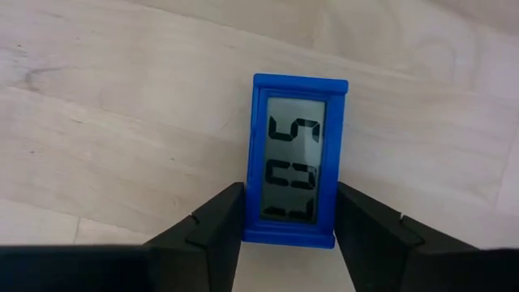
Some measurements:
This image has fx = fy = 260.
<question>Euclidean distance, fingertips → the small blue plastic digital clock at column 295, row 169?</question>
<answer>approx 0.016 m</answer>
